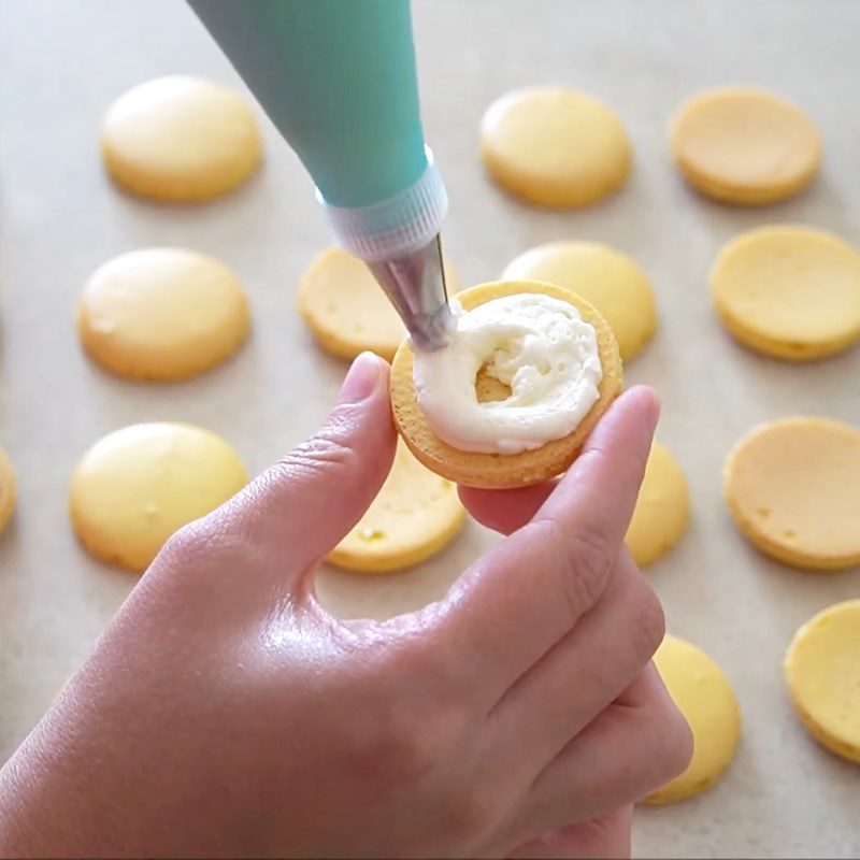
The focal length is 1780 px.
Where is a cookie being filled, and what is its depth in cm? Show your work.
Position in the image: (507, 386)
Edge pixels: (411, 448), (604, 321)
Size in the image = sqrt((604 - 411)^2 + (448 - 321)^2) = 231 px
Actual size: about 5.0 cm
Distance = focal length * actual size / size in the image = 1780 * 5.0 / 231 = 38.5 cm
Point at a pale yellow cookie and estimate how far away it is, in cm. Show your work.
Position in the image: (490, 390)
Edge pixels: (417, 457), (613, 337)
Size in the image = sqrt((613 - 417)^2 + (457 - 337)^2) = 230 px
Actual size: about 4.9 cm
Distance = focal length * actual size / size in the image = 1780 * 4.9 / 230 = 37.9 cm
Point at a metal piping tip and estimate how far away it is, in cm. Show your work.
Position in the image: (419, 295)
Edge pixels: (405, 256), (438, 348)
Size in the image = sqrt((438 - 405)^2 + (348 - 256)^2) = 98 px
Actual size: about 2.0 cm
Distance = focal length * actual size / size in the image = 1780 * 2.0 / 98 = 36.3 cm
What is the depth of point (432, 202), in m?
0.33
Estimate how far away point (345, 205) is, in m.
0.33
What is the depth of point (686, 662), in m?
0.47
